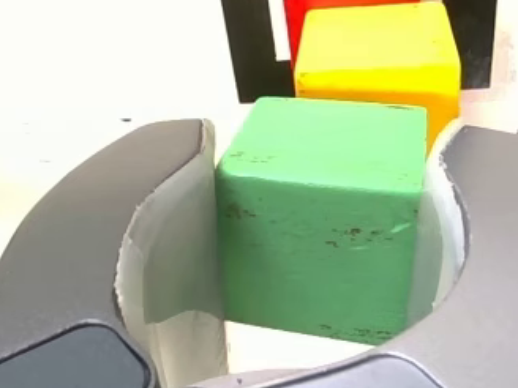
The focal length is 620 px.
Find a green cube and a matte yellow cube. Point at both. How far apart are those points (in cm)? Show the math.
Green cube: at (289, 237), depth ~ 11.4 cm
Matte yellow cube: at (392, 52), depth ~ 15.5 cm
Offset across the image ~ 5.3 cm
Depth offset = 15.5 - 11.4 = 4.1 cm
Total distance = sqrt(offset across the image**2 + depth offset**2) = sqrt(5.3**2 + 4.1**2) = 6.7 cm
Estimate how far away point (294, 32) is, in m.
0.196
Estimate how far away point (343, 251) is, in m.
0.112
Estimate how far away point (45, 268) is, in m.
0.083
